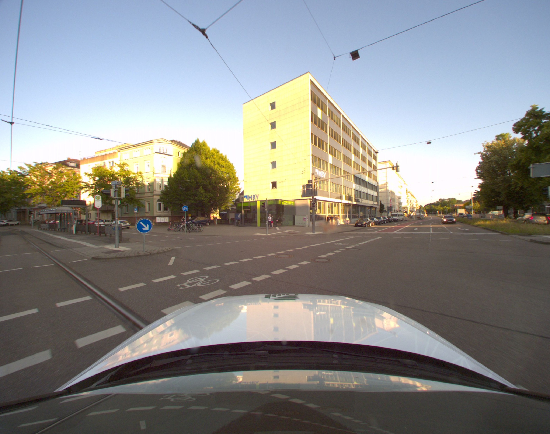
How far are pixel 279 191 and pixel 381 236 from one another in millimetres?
20085

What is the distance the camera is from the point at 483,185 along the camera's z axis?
176 ft

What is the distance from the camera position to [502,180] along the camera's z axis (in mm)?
42974

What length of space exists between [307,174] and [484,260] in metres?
25.0

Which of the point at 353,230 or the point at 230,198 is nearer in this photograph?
the point at 353,230

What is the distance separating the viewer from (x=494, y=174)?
45715 mm

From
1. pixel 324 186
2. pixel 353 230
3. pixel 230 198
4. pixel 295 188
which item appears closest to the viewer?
pixel 353 230

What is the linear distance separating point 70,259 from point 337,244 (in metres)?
11.9

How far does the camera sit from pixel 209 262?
7003 mm

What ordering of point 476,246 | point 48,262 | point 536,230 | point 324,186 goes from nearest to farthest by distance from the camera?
point 48,262
point 476,246
point 536,230
point 324,186

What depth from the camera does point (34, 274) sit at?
595 centimetres

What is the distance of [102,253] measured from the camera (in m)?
9.23

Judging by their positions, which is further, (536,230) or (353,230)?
(353,230)

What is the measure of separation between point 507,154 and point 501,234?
45.7 m

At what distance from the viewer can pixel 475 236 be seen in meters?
14.2

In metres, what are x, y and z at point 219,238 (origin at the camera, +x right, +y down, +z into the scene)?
(-4.64, 1.79, 16.07)

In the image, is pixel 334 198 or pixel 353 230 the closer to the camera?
pixel 353 230

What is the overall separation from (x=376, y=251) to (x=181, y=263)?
763 cm

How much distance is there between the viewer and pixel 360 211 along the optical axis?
2081 inches

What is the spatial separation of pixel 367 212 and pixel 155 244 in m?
57.4

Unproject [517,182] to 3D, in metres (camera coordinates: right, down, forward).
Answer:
(46.55, -6.46, 40.15)

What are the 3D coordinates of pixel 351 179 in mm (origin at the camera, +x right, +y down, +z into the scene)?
(16600, -8280, 46974)

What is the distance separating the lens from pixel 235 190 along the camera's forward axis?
38040mm
